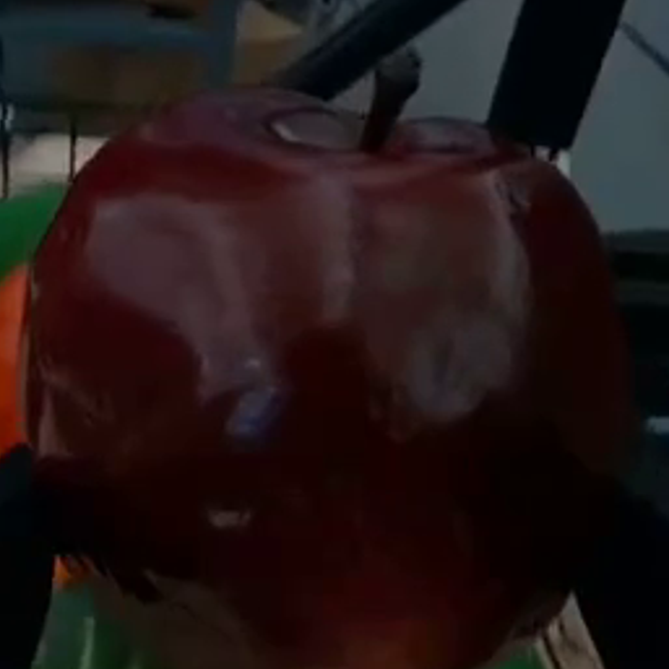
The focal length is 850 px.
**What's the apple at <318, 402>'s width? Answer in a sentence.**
The width across the apple at <318, 402> works out to 67 millimeters.

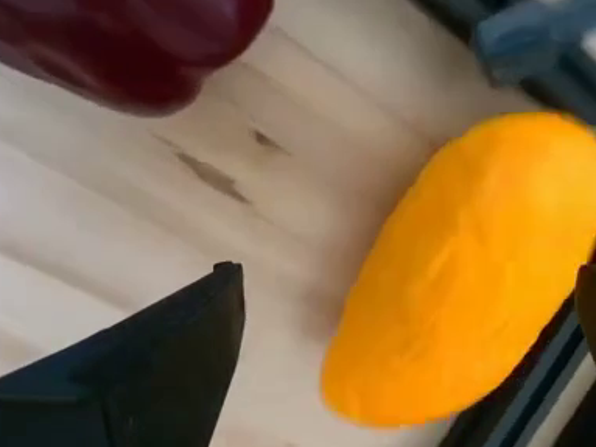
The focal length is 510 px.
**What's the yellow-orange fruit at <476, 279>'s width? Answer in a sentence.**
The width across the yellow-orange fruit at <476, 279> works out to 59 millimeters.

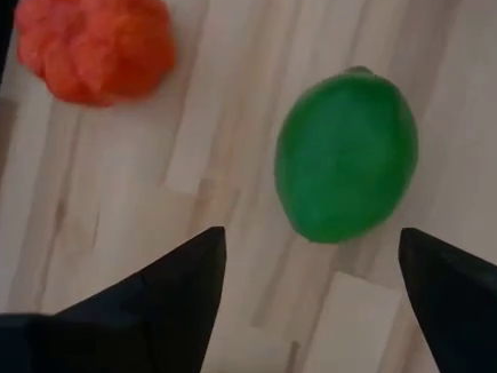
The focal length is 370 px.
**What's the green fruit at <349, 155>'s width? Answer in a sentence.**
The width across the green fruit at <349, 155> works out to 72 millimeters.

